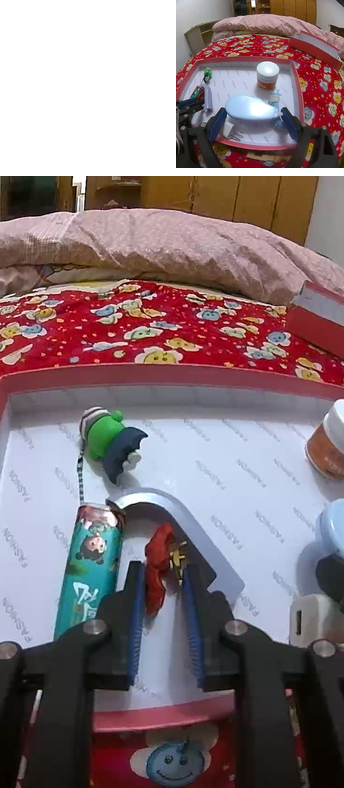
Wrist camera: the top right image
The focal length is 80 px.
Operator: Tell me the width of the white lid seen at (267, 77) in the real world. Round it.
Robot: 0.04 m.
